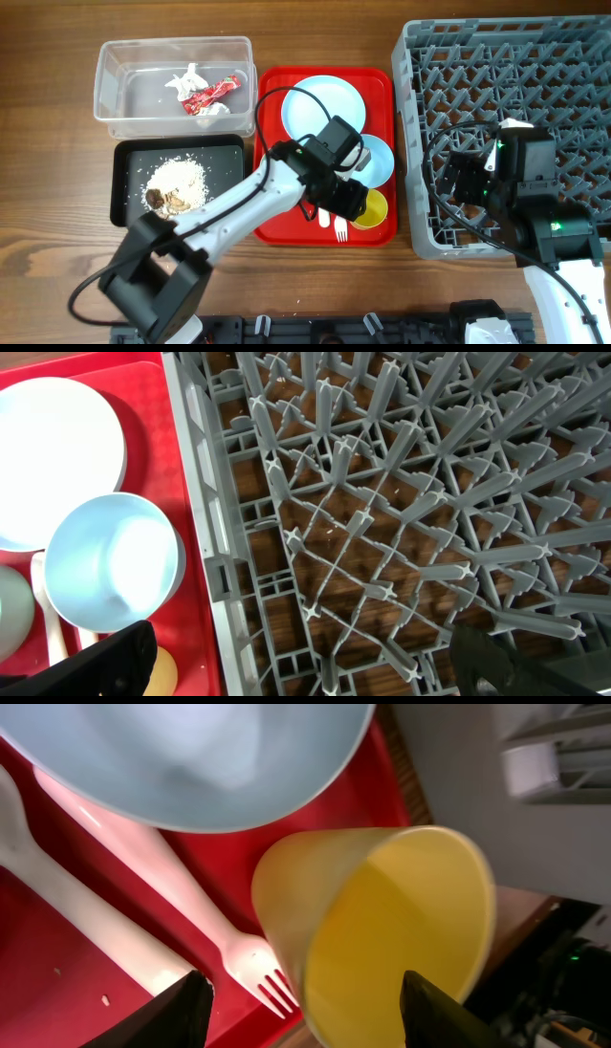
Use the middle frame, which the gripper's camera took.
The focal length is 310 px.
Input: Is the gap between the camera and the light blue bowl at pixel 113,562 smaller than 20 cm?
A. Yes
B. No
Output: B.
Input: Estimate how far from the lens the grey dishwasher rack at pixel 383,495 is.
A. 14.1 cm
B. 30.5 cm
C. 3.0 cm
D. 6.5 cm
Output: B.
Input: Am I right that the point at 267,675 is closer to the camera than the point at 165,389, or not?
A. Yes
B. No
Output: A.
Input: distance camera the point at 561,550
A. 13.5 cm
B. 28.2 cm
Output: B.
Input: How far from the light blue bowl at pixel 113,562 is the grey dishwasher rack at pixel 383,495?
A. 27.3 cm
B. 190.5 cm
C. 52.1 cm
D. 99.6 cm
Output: A.
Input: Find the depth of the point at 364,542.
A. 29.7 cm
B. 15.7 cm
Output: A.
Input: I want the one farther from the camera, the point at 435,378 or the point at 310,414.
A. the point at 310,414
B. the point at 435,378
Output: A.
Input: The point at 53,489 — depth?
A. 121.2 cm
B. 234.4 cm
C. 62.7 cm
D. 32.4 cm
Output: D.
